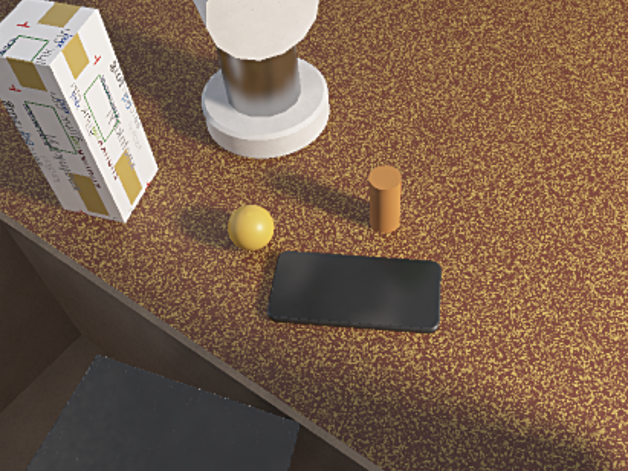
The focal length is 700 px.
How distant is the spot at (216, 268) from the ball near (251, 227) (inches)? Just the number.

2.2

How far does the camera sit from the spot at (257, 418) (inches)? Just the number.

15.1

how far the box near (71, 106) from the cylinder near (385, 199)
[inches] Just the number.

10.8

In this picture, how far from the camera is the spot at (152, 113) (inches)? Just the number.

31.2

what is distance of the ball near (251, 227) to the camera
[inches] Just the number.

25.1

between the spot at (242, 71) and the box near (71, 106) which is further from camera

spot at (242, 71)

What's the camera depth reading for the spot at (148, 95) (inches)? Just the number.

31.9

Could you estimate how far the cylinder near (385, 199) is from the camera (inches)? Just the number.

24.8

